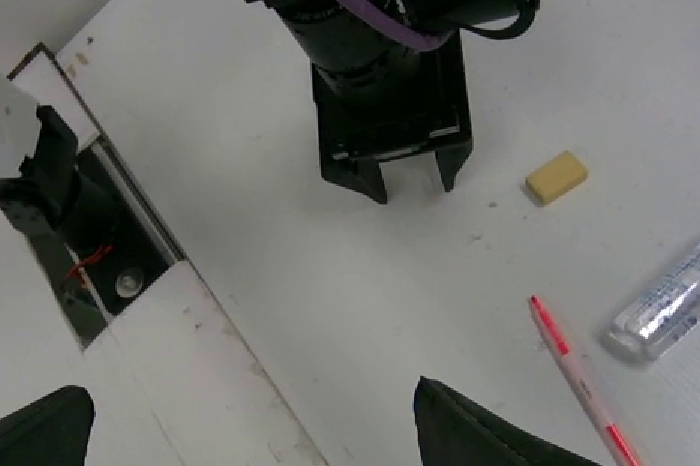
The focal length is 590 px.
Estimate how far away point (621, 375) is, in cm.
35.4
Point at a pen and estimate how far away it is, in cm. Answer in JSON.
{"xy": [571, 366], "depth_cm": 36.3}
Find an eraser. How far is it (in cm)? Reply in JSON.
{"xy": [564, 171], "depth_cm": 39.5}
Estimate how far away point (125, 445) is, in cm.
49.3
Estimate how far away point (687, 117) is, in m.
0.382
